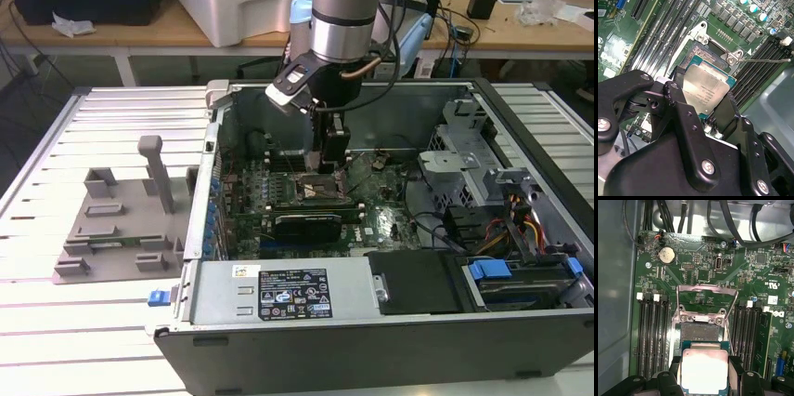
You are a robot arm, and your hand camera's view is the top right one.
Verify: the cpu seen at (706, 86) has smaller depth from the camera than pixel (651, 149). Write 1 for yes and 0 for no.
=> 0
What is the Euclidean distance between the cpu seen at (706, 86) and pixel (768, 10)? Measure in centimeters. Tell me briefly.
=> Estimated: 12 centimeters.
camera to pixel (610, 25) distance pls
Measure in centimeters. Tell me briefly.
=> Estimated at 18 centimeters.
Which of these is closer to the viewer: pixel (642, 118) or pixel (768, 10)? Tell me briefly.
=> Should be pixel (768, 10).
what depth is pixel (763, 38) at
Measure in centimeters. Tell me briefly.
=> About 20 centimeters.
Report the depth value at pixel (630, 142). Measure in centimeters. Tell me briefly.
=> 25 centimeters or so.
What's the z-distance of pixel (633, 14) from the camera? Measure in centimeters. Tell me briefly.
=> Maybe 17 centimeters.
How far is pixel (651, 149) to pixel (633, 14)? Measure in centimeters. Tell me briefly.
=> Roughly 16 centimeters.
